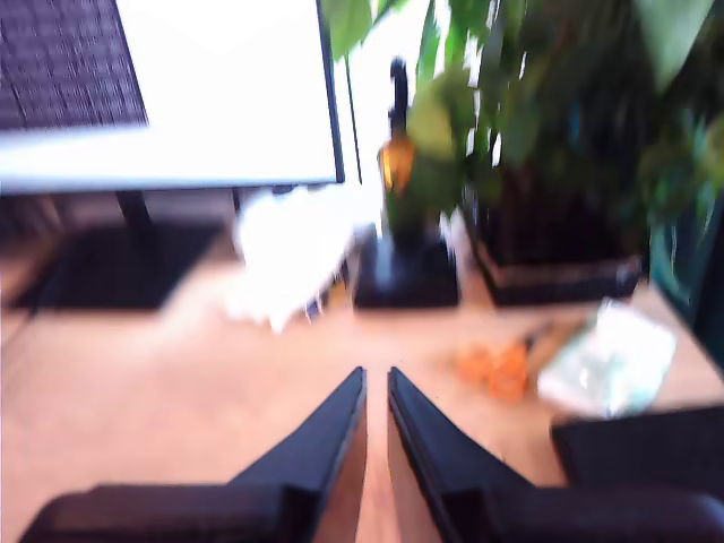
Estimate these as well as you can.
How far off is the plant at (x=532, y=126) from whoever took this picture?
Roughly 0.347m.
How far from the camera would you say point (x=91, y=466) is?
Roughly 0.358m.
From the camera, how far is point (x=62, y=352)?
Roughly 0.465m.
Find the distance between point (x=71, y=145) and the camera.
Roughly 0.441m.
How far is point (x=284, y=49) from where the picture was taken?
Roughly 0.380m.
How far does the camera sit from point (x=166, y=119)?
Roughly 0.418m.
